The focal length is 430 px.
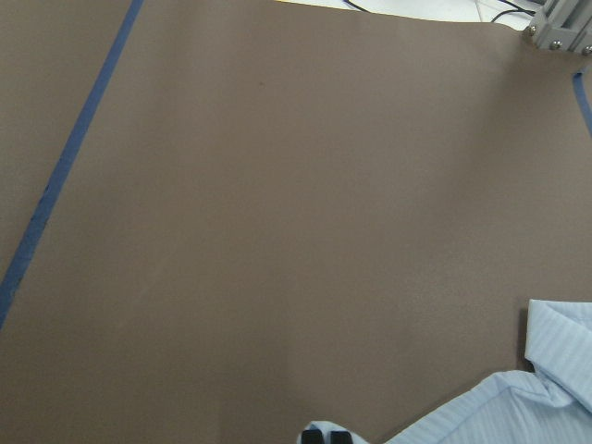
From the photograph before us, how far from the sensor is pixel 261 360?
0.232 meters

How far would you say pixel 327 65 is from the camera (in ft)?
1.200

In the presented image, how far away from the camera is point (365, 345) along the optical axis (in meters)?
0.242

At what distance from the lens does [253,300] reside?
250mm

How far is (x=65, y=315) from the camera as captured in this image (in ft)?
0.768

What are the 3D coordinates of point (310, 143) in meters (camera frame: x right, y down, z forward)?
(0.010, -0.060, 0.318)

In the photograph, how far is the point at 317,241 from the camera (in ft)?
0.900

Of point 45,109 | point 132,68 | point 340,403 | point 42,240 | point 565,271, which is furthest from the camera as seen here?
point 132,68

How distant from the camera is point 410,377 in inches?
9.25

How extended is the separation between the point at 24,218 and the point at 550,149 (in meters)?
0.379

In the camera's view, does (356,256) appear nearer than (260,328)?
No

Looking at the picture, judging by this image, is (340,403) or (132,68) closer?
(340,403)

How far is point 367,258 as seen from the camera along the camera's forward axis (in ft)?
0.891

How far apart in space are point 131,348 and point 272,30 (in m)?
0.291

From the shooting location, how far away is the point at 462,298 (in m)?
0.263

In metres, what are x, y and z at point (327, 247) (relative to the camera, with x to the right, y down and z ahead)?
(0.020, 0.015, 0.273)

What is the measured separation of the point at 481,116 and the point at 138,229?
0.913ft

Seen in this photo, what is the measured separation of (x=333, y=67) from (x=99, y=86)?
187 mm

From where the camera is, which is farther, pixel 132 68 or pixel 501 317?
pixel 132 68

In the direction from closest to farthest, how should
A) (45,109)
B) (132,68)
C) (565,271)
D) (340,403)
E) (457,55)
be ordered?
(340,403) < (565,271) < (45,109) < (132,68) < (457,55)

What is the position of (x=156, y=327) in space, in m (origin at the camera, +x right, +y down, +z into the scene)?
(-0.076, 0.057, 0.236)

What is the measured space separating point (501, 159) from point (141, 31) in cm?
31.2

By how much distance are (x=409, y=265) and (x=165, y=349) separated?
0.503ft
